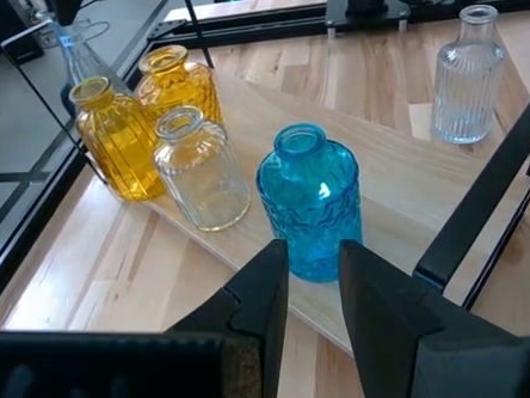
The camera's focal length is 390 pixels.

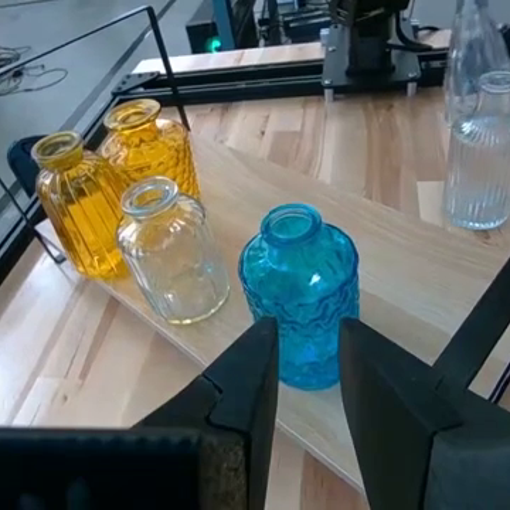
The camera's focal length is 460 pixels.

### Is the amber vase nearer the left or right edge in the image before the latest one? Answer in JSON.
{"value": "left"}

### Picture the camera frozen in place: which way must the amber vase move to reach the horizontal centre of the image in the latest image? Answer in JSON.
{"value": "right"}

